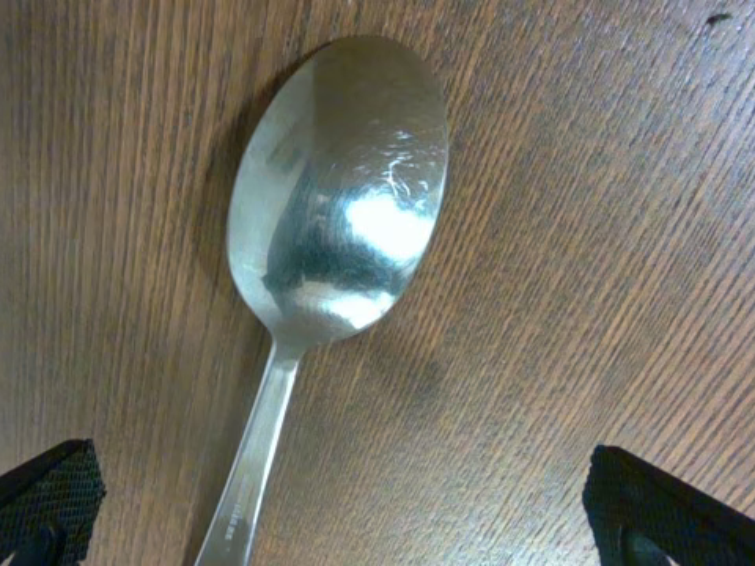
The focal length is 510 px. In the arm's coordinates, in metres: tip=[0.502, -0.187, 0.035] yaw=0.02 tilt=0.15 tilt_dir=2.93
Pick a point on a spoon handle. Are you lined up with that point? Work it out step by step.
Spoon handle: pixel (225, 535)
Where the gripper would land: (362, 357)
Gap right in the image ≈ -0.041 m
Gap up in the image ≈ -0.067 m
Image right, in the arm's axes = (cos(yaw), sin(yaw)) = (cos(0.02), sin(0.02)) = (1.000, 0.020)
Image up, in the arm's axes = (-sin(yaw), cos(yaw)) = (-0.020, 1.000)
Move = gap right × image right + gap up × image up = -0.041 × (1.000, 0.020) + (-0.067) × (-0.020, 1.000) = (-0.040, -0.068) m
New position = tip + move = (0.502, -0.187) + (-0.040, -0.068) = (0.462, -0.255) m
Distance to move = √((-0.040)² + (-0.068)²) = 0.079 m
Lined up (within 0.02 m)? 0.079 ≥ 0.02, so no
